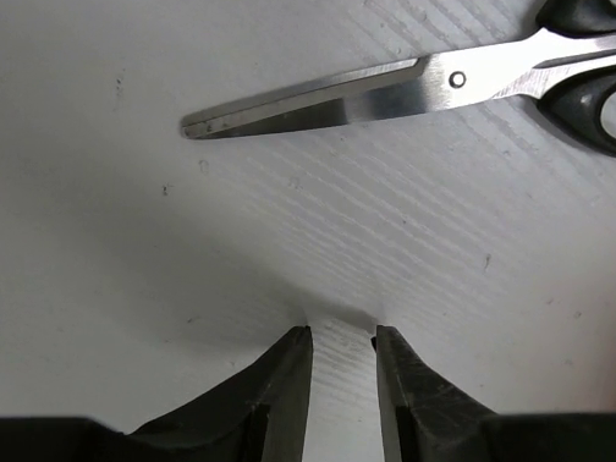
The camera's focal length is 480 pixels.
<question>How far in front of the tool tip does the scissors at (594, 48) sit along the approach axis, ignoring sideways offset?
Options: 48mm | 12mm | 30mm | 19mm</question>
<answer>48mm</answer>
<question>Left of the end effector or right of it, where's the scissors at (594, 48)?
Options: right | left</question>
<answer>right</answer>
